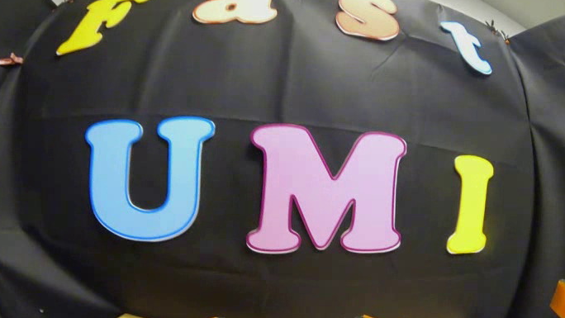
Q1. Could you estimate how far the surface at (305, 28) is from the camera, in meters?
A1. The surface at (305, 28) appears at a camera distance of 0.667 m.

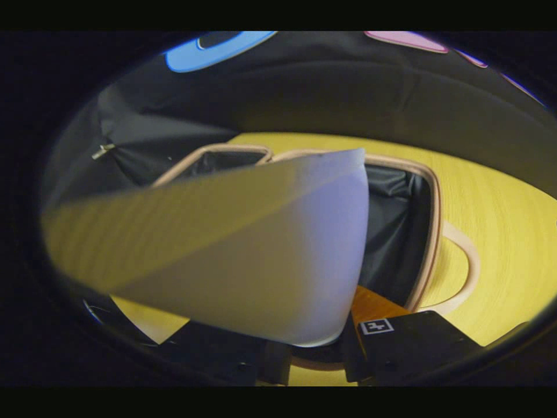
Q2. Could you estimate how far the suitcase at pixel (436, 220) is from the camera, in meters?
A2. The suitcase at pixel (436, 220) appears at a camera distance of 0.114 m.

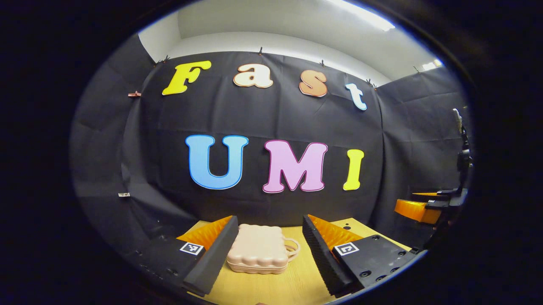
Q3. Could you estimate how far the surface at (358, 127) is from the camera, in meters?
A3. The surface at (358, 127) appears at a camera distance of 0.794 m.

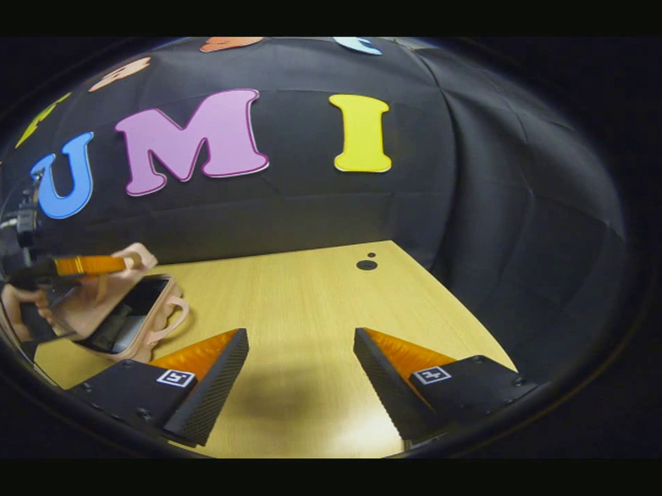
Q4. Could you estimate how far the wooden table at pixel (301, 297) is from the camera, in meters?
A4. The wooden table at pixel (301, 297) appears at a camera distance of 0.431 m.

